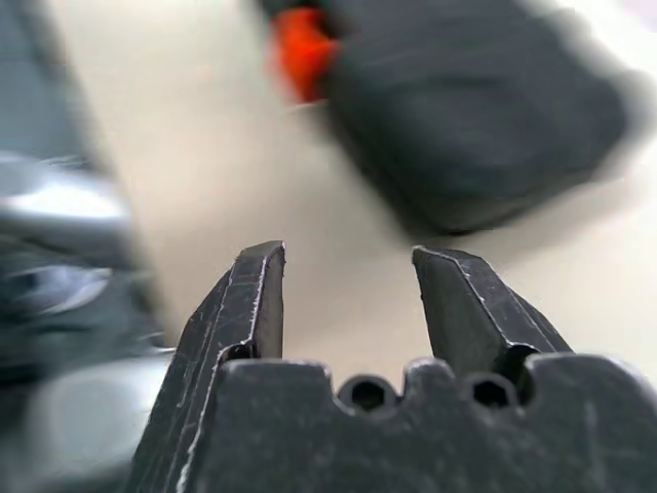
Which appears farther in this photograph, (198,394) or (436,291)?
(436,291)

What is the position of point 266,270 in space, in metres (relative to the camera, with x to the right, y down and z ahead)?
(-0.011, 0.005, 0.079)

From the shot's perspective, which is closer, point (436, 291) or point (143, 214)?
point (436, 291)

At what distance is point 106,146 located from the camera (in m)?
0.230

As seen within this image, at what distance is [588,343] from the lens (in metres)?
0.205

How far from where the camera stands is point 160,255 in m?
0.208

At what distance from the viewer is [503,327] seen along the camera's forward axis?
6.5 cm

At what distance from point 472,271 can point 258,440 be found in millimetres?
50

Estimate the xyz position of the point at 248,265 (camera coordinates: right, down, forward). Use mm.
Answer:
(-15, 4, 80)

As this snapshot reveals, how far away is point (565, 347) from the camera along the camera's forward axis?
0.205 ft

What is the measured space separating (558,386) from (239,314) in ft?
0.158

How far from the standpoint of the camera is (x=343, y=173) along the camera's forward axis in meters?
0.236

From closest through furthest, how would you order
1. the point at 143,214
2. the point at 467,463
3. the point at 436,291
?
the point at 467,463
the point at 436,291
the point at 143,214

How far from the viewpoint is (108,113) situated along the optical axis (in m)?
0.239

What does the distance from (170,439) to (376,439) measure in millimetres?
30

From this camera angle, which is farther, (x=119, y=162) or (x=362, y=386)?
(x=119, y=162)

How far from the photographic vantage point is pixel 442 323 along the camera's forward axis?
0.276 feet

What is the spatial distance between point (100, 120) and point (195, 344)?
0.733ft

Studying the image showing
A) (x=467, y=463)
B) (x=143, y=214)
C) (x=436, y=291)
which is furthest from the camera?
(x=143, y=214)

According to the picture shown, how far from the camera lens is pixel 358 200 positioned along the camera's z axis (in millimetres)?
228

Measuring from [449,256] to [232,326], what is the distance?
0.155 feet

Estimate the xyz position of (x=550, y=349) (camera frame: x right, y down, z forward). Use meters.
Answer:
(0.035, 0.016, 0.062)
